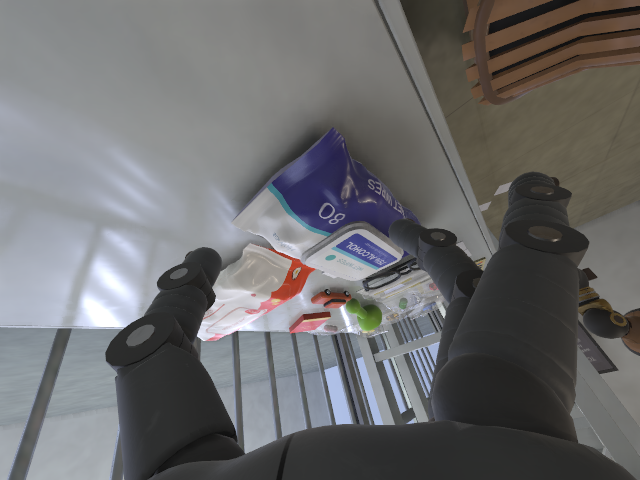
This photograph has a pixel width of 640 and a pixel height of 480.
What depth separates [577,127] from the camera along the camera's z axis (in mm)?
1197

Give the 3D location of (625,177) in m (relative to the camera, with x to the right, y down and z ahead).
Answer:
(2.264, -0.463, 1.781)

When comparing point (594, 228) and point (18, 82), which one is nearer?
point (18, 82)

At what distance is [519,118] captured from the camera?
105.8 cm

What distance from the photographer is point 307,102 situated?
133mm

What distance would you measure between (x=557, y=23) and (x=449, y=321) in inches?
27.75

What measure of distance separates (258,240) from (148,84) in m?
0.14

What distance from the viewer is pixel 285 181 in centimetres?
16.1

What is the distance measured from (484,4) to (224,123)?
610 mm

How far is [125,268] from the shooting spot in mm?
217

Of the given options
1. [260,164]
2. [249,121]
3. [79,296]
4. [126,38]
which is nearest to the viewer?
[126,38]

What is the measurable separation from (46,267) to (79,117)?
153 millimetres

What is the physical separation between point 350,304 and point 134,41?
0.41 m

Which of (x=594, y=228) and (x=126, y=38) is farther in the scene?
(x=594, y=228)

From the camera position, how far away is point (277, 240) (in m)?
0.18

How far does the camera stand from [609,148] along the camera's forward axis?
1416 millimetres

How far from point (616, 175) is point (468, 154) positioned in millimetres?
1503

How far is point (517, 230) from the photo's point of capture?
68 mm

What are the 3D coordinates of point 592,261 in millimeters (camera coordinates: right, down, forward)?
(2620, 207, 2311)

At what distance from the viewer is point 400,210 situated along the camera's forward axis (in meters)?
0.19

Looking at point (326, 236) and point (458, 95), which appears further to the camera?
point (458, 95)

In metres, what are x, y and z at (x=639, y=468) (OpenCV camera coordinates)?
(0.517, 0.370, 0.389)

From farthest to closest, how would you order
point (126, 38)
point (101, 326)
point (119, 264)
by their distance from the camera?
point (101, 326)
point (119, 264)
point (126, 38)
